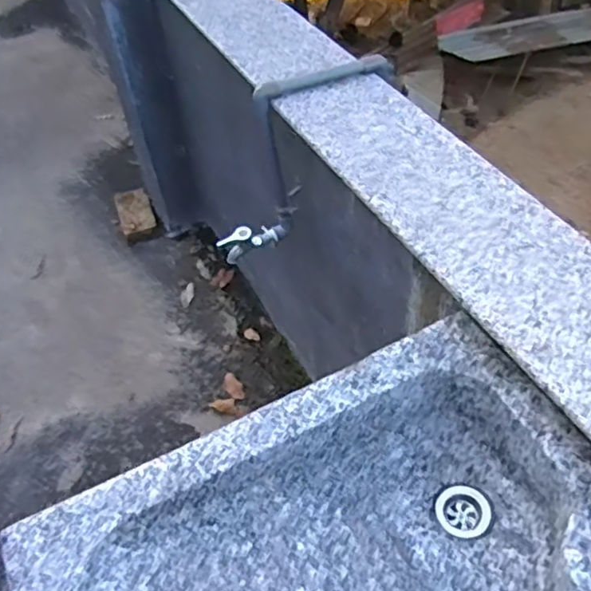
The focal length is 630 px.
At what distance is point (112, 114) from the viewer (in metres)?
2.148

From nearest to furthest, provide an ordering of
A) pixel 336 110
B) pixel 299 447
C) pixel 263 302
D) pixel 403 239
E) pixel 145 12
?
pixel 299 447 → pixel 403 239 → pixel 336 110 → pixel 145 12 → pixel 263 302

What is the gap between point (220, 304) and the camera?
164.6 cm

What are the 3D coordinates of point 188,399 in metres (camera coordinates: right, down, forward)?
(-0.251, 0.245, 1.480)

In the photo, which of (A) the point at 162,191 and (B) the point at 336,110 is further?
(A) the point at 162,191

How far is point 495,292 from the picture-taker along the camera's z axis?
654 millimetres

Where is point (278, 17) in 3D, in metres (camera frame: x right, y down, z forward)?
(-0.029, -0.489, 1.118)

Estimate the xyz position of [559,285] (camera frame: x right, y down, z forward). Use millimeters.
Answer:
(275, -10, 653)

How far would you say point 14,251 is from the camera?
1778 mm

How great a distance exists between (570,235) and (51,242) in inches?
58.45

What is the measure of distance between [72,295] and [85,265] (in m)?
0.104

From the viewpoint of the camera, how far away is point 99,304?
1.678 m

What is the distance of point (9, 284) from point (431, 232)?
1.310 meters

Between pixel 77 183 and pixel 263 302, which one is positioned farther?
pixel 77 183

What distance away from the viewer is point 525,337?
0.613 m

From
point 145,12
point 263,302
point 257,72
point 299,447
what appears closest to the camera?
point 299,447

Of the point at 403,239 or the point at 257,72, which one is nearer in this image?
the point at 403,239

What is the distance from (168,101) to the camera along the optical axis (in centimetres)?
150.8

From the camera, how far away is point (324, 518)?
24.50 inches

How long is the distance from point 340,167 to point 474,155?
17.3 cm

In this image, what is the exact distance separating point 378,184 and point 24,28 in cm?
211.3

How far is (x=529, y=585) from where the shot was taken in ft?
1.903

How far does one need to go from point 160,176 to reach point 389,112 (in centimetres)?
96.0
